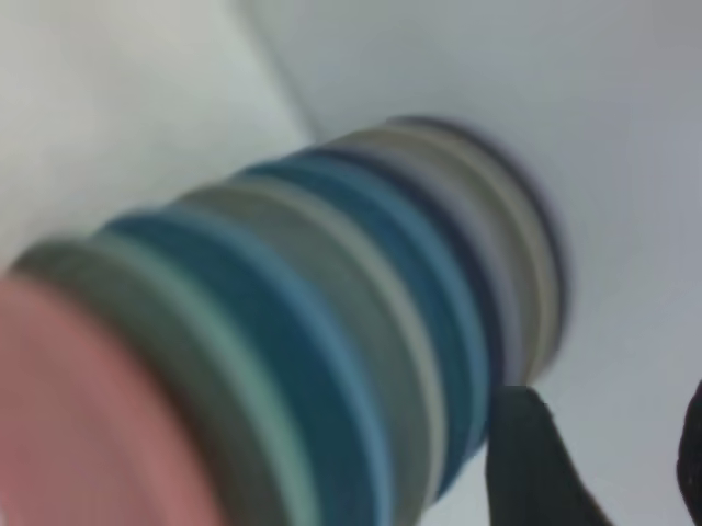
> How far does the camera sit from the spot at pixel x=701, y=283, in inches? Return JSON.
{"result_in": 13.5}
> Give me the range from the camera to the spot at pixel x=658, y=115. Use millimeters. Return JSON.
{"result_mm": 327}
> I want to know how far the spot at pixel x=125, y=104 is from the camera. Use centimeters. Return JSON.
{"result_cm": 47.1}
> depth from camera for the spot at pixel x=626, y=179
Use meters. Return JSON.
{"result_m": 0.344}
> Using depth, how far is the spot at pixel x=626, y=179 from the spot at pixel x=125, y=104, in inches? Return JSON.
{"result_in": 13.0}
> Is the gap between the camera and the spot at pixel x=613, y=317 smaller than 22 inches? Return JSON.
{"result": true}
